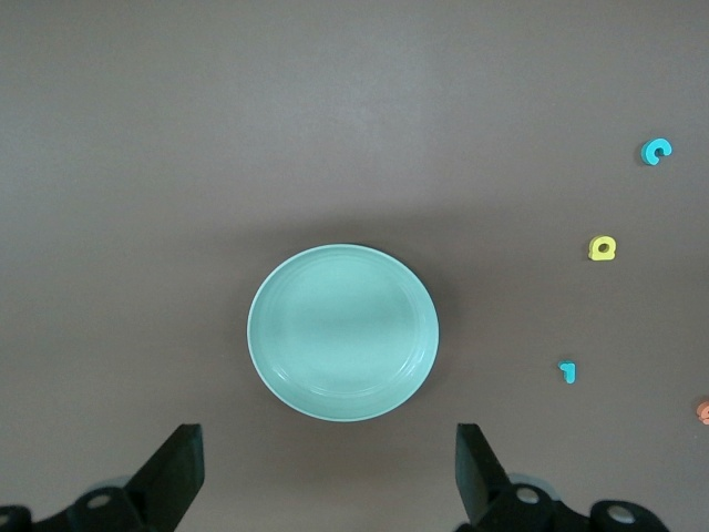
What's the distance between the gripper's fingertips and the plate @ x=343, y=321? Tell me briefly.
The plate sits 29.8 cm from the gripper's fingertips.
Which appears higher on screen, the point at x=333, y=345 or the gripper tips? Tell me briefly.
The point at x=333, y=345 is higher in the picture.
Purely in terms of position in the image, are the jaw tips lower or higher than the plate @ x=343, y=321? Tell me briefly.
In the image, the jaw tips appear lower than the plate @ x=343, y=321.
